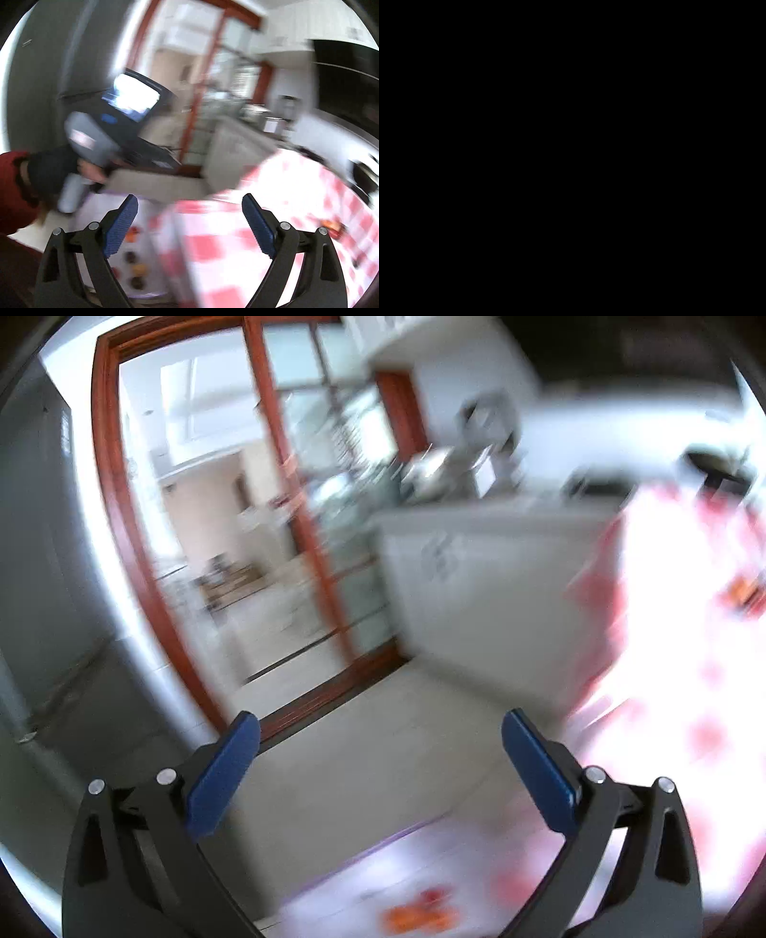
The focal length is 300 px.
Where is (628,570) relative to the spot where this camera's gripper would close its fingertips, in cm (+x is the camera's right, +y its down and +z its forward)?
(24.7, -9.6, 8.4)

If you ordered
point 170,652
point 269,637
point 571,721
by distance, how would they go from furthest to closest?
1. point 269,637
2. point 170,652
3. point 571,721

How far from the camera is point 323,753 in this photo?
1.17m

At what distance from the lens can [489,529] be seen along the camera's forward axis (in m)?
0.77

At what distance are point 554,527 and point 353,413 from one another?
47.12 inches

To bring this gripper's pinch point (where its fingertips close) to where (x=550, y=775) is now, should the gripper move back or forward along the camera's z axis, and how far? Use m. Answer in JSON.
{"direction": "back", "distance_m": 0.062}

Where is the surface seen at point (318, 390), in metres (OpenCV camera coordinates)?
(-0.318, -1.197, 1.072)

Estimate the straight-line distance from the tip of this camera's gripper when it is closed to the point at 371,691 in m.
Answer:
1.36

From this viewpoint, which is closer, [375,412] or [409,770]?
[409,770]

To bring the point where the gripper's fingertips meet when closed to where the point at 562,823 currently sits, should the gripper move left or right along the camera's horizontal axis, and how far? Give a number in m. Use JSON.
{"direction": "right", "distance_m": 0.048}

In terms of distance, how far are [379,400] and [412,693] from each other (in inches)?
60.97

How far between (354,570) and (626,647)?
1335 millimetres

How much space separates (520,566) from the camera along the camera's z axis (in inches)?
29.45

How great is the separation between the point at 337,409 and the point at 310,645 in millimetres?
1565

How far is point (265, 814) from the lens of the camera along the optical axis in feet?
3.00

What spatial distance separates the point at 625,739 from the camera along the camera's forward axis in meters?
0.18

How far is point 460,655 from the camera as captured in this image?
116.8 cm

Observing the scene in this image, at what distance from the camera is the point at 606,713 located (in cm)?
20.6

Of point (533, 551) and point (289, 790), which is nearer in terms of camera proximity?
point (533, 551)

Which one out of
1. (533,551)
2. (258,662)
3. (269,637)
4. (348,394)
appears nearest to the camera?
(533,551)

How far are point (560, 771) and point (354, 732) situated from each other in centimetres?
124.8

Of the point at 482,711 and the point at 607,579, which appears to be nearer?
the point at 607,579

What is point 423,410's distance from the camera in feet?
4.16

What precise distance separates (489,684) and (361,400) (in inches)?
59.79

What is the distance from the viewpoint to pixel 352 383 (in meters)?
1.13

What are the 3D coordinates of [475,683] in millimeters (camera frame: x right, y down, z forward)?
(386, 215, 1173)

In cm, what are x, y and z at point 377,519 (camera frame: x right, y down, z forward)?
(-2.2, -47.1, 118.1)
